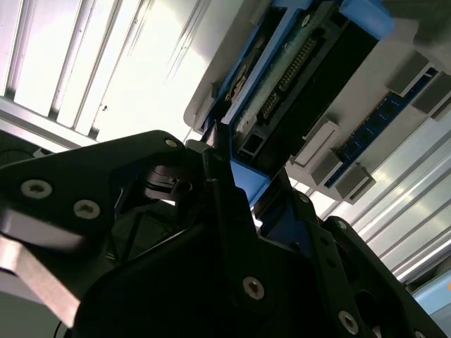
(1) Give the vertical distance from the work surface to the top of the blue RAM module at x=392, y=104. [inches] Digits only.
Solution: 1.3
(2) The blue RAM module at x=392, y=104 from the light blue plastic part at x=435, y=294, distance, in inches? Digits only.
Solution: 11.8
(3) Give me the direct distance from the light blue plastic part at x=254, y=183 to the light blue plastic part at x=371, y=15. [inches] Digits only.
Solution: 2.9
